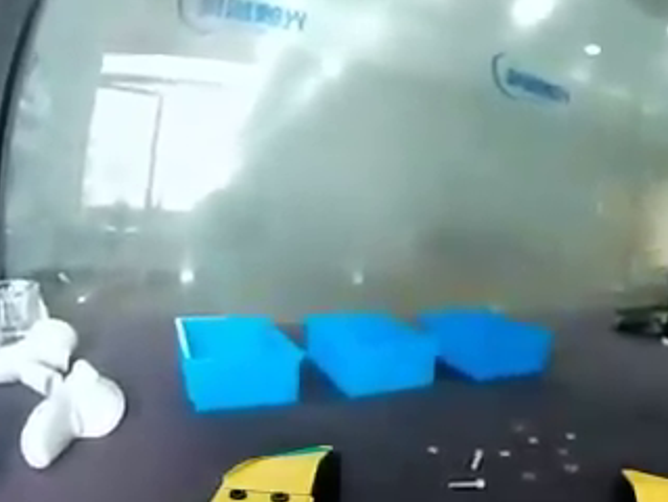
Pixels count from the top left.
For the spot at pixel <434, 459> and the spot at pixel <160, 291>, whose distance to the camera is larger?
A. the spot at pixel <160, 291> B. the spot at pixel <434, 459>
A.
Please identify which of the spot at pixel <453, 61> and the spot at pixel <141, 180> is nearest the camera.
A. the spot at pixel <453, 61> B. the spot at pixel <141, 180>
B.
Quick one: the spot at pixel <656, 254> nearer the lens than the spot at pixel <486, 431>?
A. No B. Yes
A.
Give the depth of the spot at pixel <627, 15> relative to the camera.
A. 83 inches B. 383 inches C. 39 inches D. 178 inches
C.
